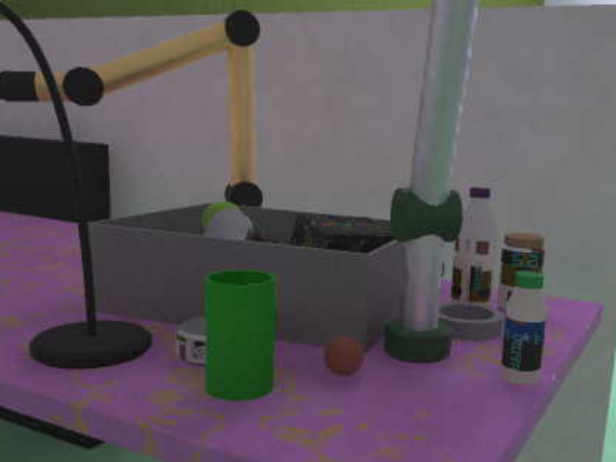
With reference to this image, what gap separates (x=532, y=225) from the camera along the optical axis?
1276mm

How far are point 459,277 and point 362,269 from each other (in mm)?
259

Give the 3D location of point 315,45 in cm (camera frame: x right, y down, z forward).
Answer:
(1.9, -40.7, 149.3)

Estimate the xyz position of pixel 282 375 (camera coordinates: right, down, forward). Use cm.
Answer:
(-2.7, 15.5, 71.3)

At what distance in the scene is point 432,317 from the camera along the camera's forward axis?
29.93 inches

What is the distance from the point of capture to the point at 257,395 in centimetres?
65.1

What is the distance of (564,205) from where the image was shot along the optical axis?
1237mm

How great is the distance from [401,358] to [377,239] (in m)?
0.218

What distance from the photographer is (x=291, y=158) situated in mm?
1561

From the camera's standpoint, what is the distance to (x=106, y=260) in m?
0.916

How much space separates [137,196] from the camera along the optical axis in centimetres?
183.7

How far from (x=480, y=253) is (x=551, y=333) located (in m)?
0.156

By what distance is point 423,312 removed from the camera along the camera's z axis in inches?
29.76

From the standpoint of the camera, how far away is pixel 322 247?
87.5cm

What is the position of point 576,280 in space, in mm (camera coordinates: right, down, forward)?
(523, 95, 1240)

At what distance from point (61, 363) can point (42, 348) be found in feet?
0.103
